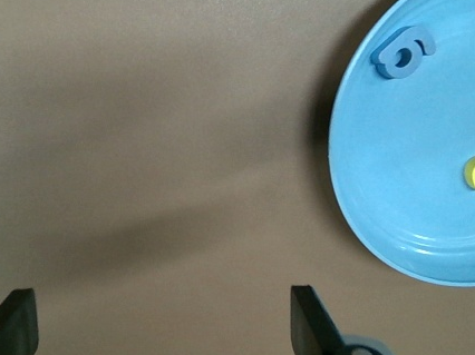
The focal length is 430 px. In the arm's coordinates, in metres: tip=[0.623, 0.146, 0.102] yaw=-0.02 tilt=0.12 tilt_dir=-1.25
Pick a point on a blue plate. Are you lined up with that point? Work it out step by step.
Blue plate: pixel (403, 201)
Spot straight below the gripper: (166, 195)
Error right in the image ≈ 0.149 m
Error up in the image ≈ -0.008 m
Image right, in the arm's axes = (cos(yaw), sin(yaw)) = (cos(-0.02), sin(-0.02)) = (1.000, -0.020)
Image up, in the arm's axes = (-sin(yaw), cos(yaw)) = (0.020, 1.000)
Move = error right · image right + error up · image up = 0.149 · (1.000, -0.020) + (-0.008) · (0.020, 1.000) = (0.149, -0.011) m
Goal = tip + move = (0.623, 0.146) + (0.149, -0.011) = (0.772, 0.135) m
Length of the move = √(0.149² + (-0.011)²) = 0.149 m
Lined up (within 0.02 m)? 0.149 ≥ 0.02, so no
